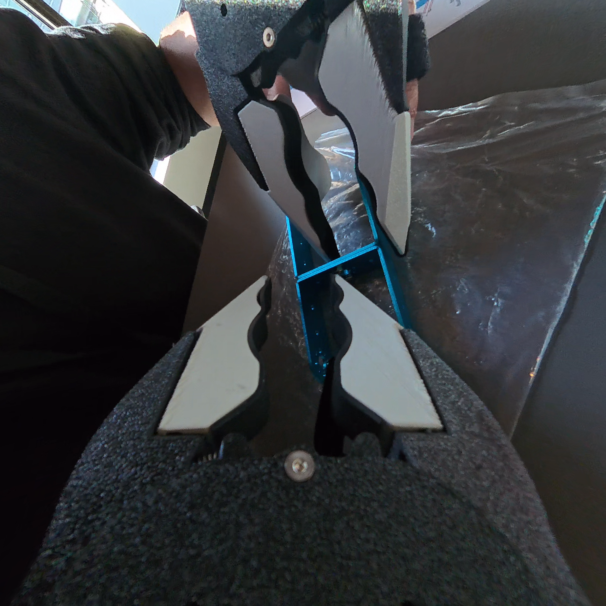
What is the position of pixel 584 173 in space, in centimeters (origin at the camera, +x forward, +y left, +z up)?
(11.6, -12.8, 5.9)

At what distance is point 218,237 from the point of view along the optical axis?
0.267m

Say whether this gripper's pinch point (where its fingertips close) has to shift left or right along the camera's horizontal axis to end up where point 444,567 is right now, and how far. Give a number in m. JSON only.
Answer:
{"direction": "right", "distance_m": 0.023}

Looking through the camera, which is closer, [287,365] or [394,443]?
[394,443]

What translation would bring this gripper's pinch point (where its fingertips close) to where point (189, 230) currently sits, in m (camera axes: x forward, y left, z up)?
(0.150, 0.134, 0.071)

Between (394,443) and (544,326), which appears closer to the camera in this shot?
(394,443)

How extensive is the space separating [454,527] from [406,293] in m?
0.119

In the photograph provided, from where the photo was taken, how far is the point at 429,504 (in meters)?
0.046

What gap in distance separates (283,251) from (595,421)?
0.634ft

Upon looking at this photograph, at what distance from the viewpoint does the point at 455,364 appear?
5.04 inches

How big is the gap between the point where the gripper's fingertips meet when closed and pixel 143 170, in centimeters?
24.8

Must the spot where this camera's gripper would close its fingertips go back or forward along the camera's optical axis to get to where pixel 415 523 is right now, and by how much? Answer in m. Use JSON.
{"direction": "back", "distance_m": 0.108}

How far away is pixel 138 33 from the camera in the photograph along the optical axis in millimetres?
270

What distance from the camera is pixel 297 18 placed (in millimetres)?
102

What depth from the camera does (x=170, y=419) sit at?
64 mm

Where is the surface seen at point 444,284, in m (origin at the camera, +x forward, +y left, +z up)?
(0.139, -0.077, 0.010)

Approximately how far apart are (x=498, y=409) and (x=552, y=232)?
0.085 metres

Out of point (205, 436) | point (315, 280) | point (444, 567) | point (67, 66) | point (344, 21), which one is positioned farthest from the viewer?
point (67, 66)

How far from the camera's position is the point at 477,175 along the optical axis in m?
0.141

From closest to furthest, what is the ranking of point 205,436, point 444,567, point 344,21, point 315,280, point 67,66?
point 444,567 → point 205,436 → point 344,21 → point 315,280 → point 67,66

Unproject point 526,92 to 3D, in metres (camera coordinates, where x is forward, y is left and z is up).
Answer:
(0.135, -0.119, 0.112)

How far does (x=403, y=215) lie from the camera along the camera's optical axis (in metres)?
0.128

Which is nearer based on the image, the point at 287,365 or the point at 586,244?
the point at 586,244

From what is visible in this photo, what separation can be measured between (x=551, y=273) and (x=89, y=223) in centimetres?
31.5

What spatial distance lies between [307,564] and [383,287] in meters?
0.137

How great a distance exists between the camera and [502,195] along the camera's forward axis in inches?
5.20

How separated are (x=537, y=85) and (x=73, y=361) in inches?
13.62
